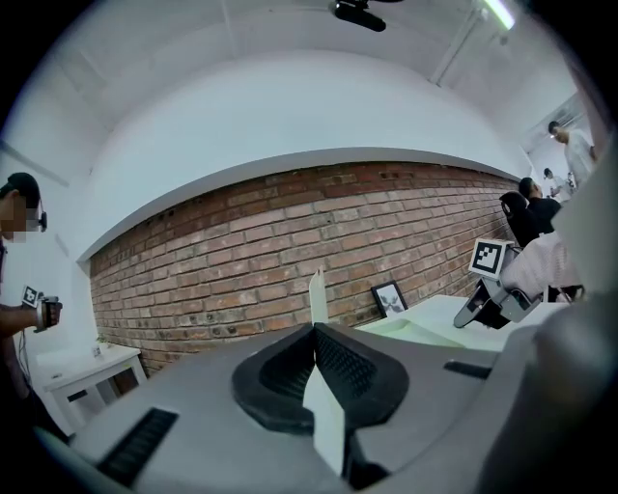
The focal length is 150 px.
Which one is farther, camera-wise: the point at column 207, row 205 or the point at column 435, row 174?
A: the point at column 207, row 205
B: the point at column 435, row 174
B: the point at column 435, row 174
How much distance lies between the point at column 380, row 190 and the point at column 435, row 174, point to point?
A: 79 millimeters
B: 482 millimeters
C: 144 millimeters
D: 264 millimeters
B: 482 millimeters
What's the range from the camera to the point at column 391, row 243?
A: 168 millimeters
B: 313 millimeters
C: 1087 millimeters
D: 583 millimeters
D: 583 millimeters
From where the camera sits, does the point at column 371, row 150 lie nearer than the point at column 380, row 190?
A: No
B: Yes
B: Yes
860 millimeters — is the point at column 243, row 292 closer than that to the camera?
A: No
B: Yes
B: Yes
What's the camera's distance to the point at column 226, row 162?
A: 450 millimeters
B: 209 millimeters
C: 97 millimeters
A: 450 millimeters
How far do you reckon the point at column 371, row 150 is from the point at column 226, row 162?
A: 578 millimeters
B: 1205 millimeters
A: 578 millimeters
Please compute the straight-line distance between the point at column 391, row 243 and the point at column 207, row 205.
A: 1294 millimeters
B: 840 millimeters
C: 1994 millimeters
B: 840 millimeters
